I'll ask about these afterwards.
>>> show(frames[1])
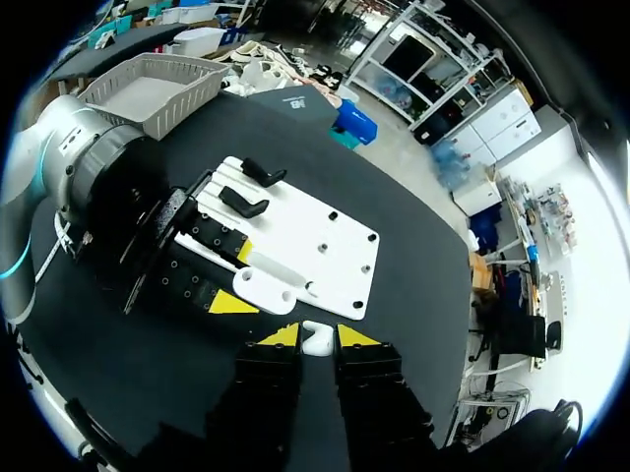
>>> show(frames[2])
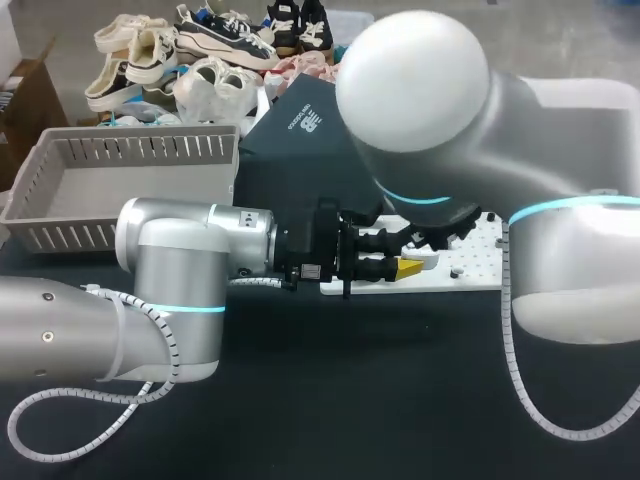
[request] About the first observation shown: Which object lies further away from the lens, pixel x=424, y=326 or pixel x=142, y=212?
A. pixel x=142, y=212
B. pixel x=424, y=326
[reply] B
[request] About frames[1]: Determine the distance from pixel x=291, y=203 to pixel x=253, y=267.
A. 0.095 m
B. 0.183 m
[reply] B
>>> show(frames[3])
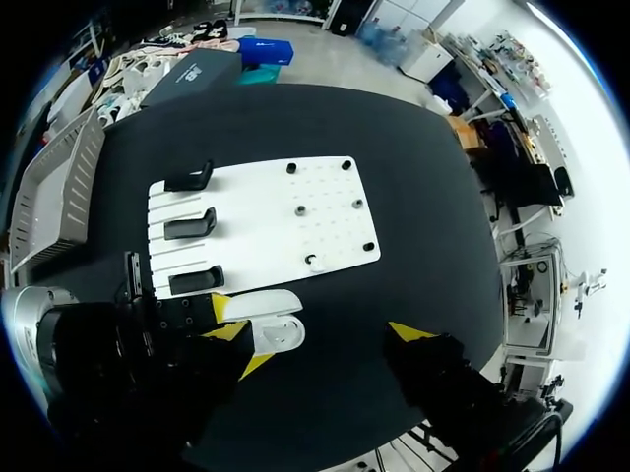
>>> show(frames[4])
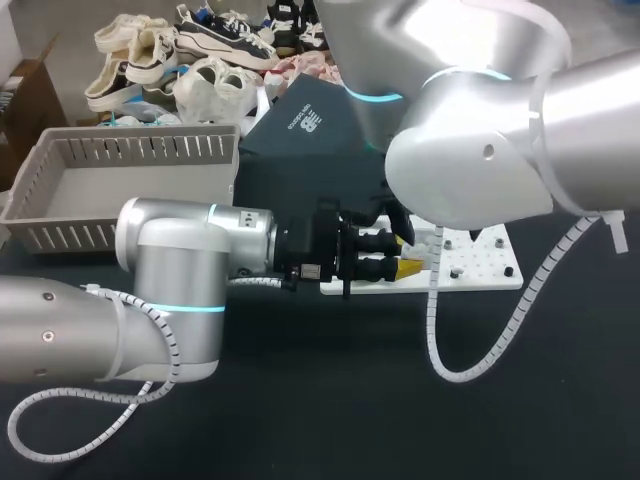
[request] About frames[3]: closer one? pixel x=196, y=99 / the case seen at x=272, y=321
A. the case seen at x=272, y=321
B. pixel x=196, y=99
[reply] A
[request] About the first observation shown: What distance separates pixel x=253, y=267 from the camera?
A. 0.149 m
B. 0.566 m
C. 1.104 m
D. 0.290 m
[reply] A
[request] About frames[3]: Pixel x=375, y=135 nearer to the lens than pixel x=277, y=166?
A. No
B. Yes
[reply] A
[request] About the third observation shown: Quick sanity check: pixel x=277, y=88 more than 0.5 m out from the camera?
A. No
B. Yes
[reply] A
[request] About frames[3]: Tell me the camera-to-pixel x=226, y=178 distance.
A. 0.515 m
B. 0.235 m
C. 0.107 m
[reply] B
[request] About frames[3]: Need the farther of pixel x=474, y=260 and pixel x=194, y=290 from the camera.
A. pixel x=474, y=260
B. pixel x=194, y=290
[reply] A
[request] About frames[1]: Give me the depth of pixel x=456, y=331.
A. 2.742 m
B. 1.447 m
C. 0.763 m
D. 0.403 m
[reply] D
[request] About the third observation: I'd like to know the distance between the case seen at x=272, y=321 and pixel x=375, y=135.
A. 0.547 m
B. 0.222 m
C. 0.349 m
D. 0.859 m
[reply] C
